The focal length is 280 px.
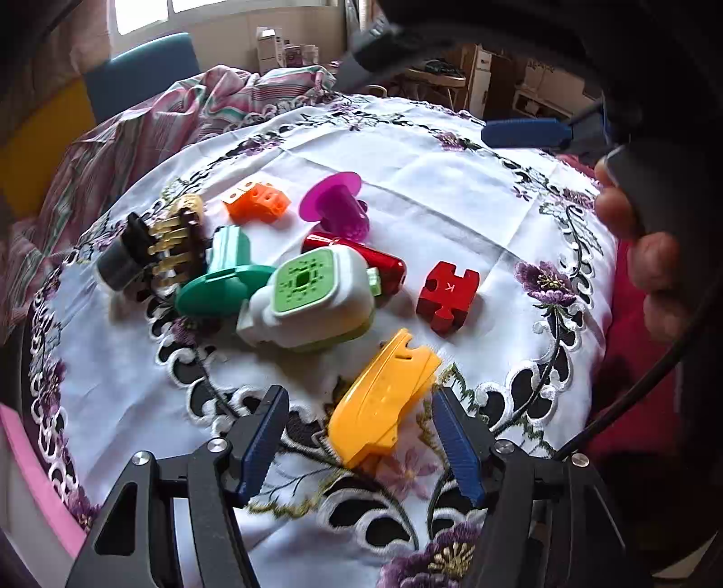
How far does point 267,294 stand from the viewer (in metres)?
0.142

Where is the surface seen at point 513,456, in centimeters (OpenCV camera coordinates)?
(4.6, 4.2, 6.6)

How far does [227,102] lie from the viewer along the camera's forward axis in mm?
360

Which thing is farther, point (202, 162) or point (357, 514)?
point (202, 162)

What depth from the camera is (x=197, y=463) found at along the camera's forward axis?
6.1 centimetres

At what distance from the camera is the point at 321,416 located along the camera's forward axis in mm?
138

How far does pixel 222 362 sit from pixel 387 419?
10.8 centimetres

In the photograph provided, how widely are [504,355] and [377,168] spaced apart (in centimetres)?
24.0

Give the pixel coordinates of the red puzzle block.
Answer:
(448, 294)

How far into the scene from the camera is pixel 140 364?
0.498 feet

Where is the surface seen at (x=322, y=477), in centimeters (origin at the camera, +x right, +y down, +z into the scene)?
(-1.8, 7.9, 11.8)

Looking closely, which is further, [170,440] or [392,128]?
[392,128]

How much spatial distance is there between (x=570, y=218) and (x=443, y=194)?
0.169 m

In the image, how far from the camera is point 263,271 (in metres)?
0.160

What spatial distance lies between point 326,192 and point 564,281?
0.208m

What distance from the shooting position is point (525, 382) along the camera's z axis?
142mm

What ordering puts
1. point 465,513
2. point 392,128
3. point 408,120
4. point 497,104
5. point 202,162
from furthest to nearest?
point 497,104 > point 408,120 > point 392,128 > point 202,162 > point 465,513

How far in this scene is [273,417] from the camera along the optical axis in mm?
93
